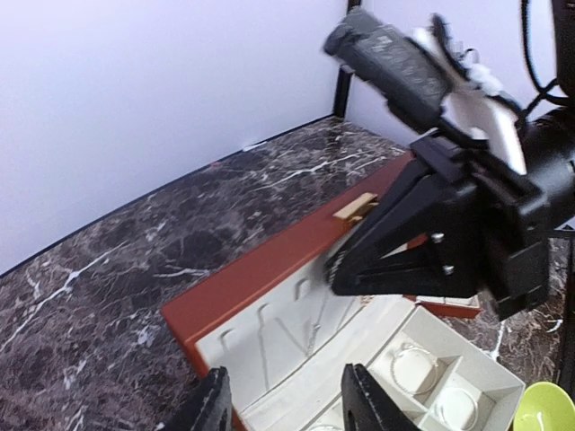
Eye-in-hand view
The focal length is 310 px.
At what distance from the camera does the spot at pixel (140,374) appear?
11.4 inches
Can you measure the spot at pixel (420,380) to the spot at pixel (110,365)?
14.1 inches
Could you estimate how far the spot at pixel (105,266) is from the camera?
15.8 inches
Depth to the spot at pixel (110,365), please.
11.5 inches
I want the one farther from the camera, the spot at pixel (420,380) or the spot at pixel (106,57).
the spot at pixel (106,57)
